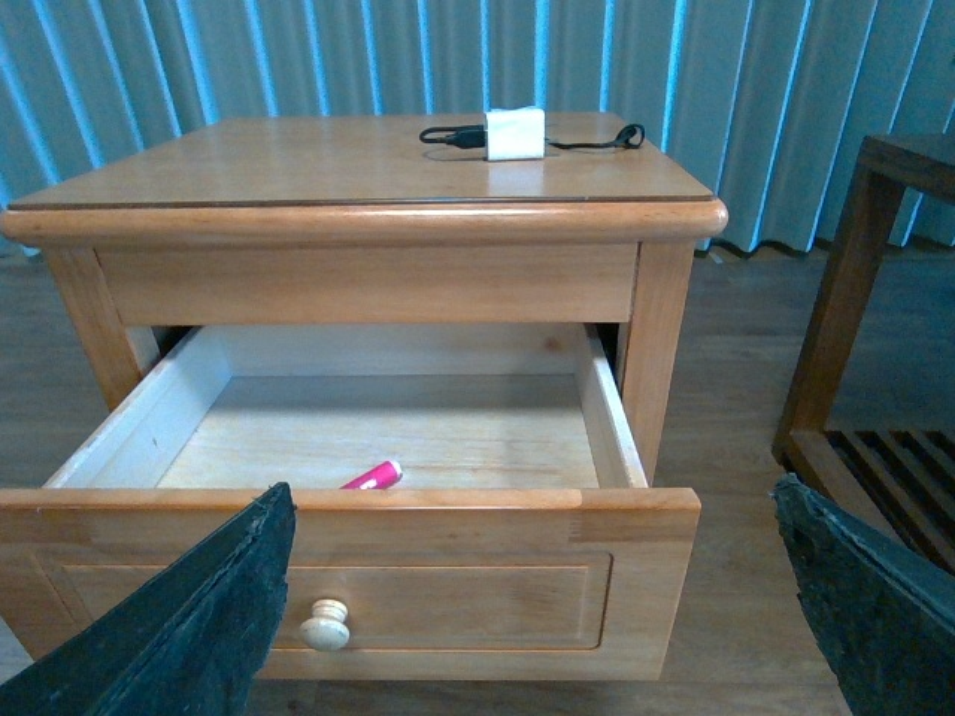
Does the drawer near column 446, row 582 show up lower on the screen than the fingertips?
yes
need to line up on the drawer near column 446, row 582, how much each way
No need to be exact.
24 mm to the left, 174 mm down
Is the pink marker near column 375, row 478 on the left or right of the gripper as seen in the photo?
left
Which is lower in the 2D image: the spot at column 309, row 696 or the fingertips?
the spot at column 309, row 696
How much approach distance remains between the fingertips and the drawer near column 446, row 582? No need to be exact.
128 mm
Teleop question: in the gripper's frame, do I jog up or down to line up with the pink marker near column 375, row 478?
down
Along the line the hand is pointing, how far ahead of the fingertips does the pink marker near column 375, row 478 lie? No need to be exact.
248 mm
